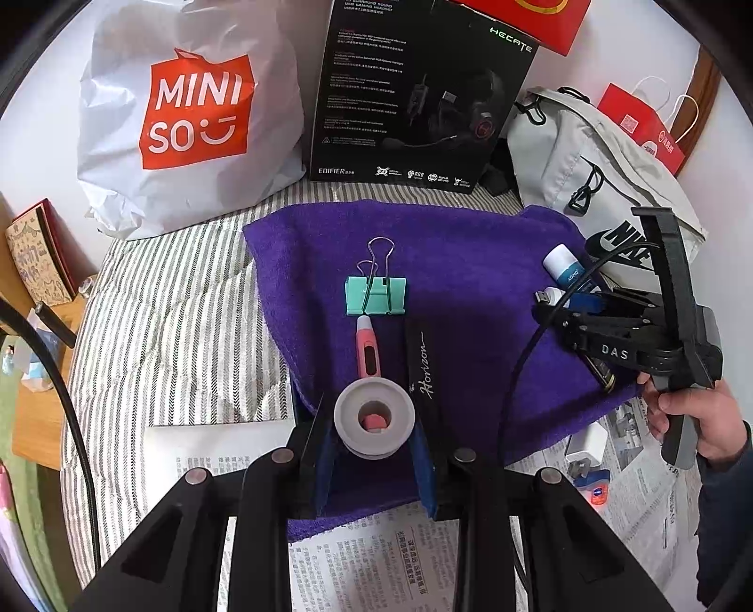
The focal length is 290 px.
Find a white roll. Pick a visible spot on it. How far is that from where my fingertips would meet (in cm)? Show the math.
Where the fingertips would meet: pixel (371, 402), depth ~ 13.1 cm
White roll: pixel (367, 396), depth ~ 10.2 cm
Ahead = object depth - fingertip depth = 10.2 - 13.1 = -2.9 cm
Right of the fingertips ~ -0.2 cm
Down from the fingertips ~ -1.0 cm
Distance = sqrt(ahead**2 + right**2 + down**2) = sqrt((-2.9)**2 + (-0.2)**2 + (-1.0)**2) = 3.1 cm
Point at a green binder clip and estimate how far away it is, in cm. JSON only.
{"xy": [372, 294], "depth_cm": 19.9}
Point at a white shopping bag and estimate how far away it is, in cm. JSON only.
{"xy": [192, 113], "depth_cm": 12.5}
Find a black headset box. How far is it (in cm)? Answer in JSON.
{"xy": [419, 84], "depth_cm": 20.2}
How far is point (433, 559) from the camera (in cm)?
13.0
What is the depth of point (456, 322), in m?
0.216
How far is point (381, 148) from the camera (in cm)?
26.6
